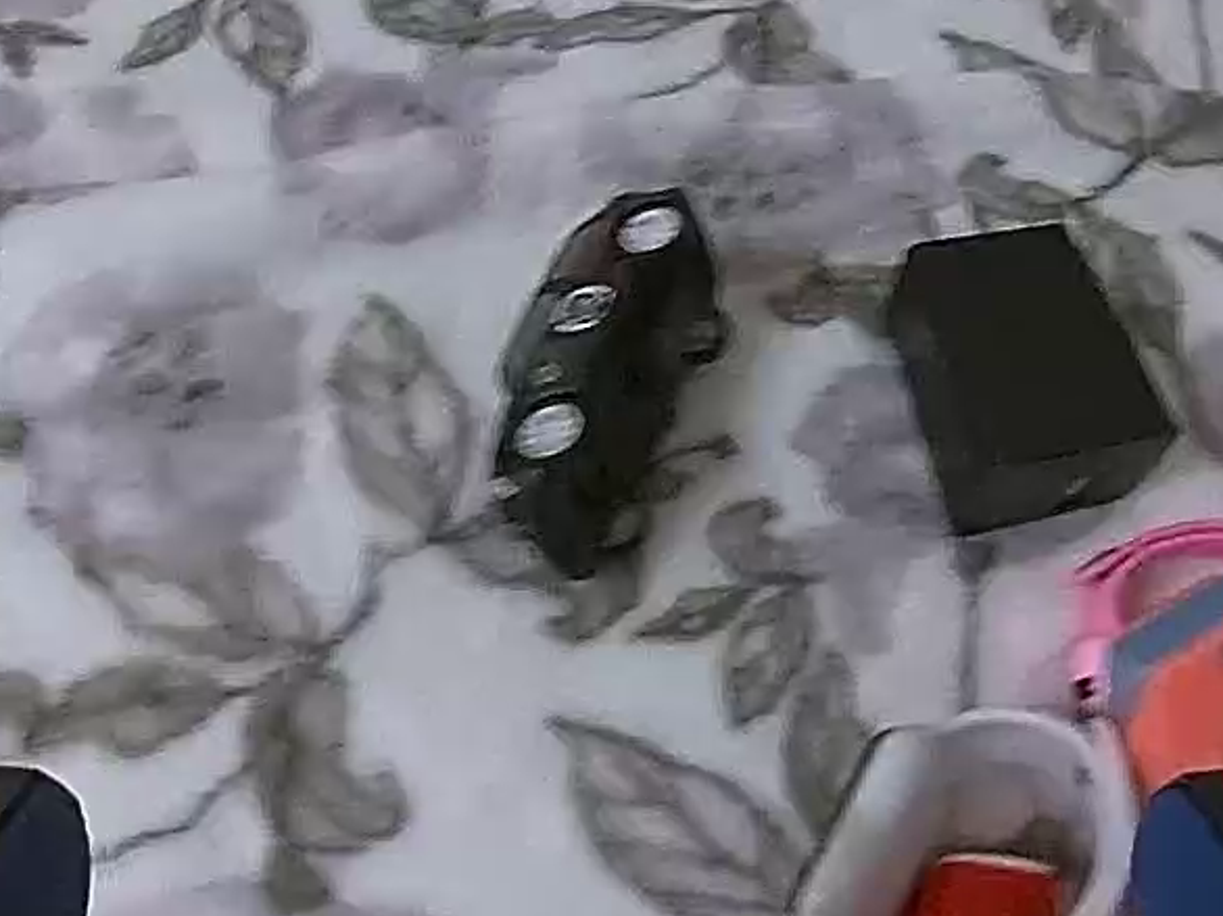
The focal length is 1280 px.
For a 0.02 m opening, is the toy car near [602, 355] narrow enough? no
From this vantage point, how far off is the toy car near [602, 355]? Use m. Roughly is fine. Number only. 0.22
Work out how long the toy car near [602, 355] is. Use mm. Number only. 69
